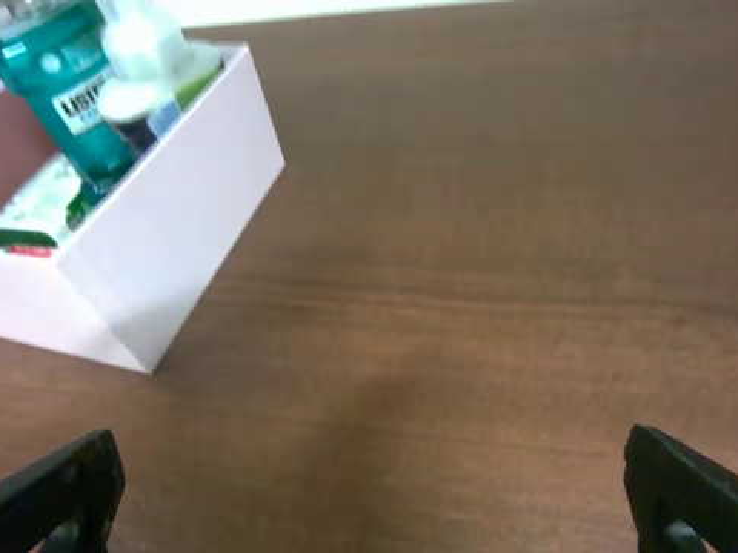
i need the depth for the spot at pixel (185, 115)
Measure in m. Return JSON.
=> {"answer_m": 0.266}
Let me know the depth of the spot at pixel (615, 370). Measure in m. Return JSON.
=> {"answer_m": 0.236}
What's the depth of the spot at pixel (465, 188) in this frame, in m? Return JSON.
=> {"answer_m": 0.337}
